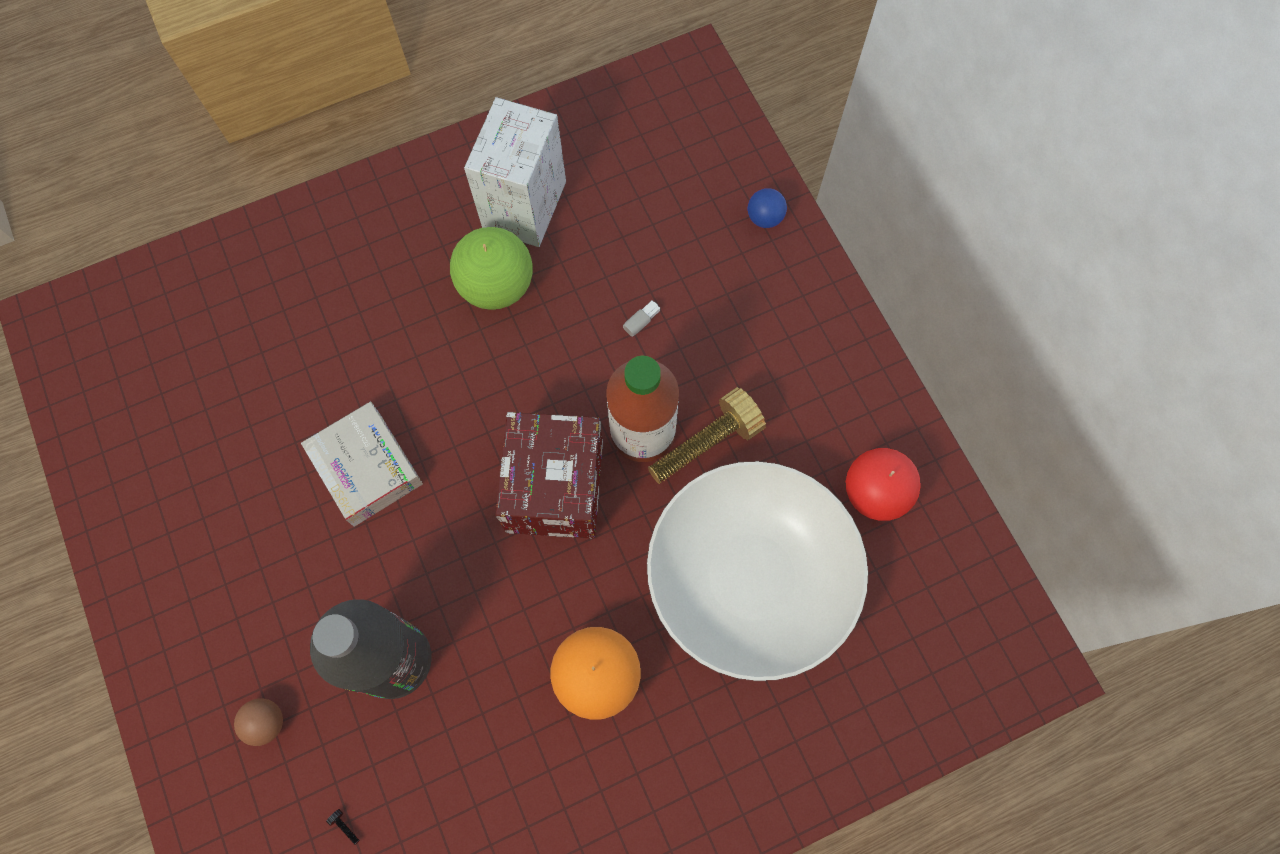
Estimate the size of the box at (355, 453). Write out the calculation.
Real span: about 9.5 cm
Edge pixels: (336, 422), (386, 505)
Span in the image = sqrt((386 - 336)^2 + (505 - 422)^2) = 97 px
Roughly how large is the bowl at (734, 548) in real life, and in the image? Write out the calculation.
Real span: about 19.5 cm
Edge pixels: (678, 492), (835, 649)
Span in the image = sqrt((835 - 678)^2 + (649 - 492)^2) = 222 px
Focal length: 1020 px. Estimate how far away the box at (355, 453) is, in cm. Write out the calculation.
Distance from the camera = focal length * real span / span in the image = 1020 * 9.5 / 97 = 99.9 cm
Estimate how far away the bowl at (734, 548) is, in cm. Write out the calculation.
Distance from the camera = focal length * real span / span in the image = 1020 * 19.5 / 222 = 89.6 cm
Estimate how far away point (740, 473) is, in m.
0.935
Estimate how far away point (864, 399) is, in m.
0.998
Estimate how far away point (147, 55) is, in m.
2.036
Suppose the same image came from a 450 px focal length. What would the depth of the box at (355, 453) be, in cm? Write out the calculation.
Distance from the camera = focal length * real span / span in the image = 450 * 9.5 / 97 = 44.1 cm
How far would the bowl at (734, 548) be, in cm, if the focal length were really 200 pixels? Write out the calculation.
Distance from the camera = focal length * real span / span in the image = 200 * 19.5 / 222 = 17.6 cm
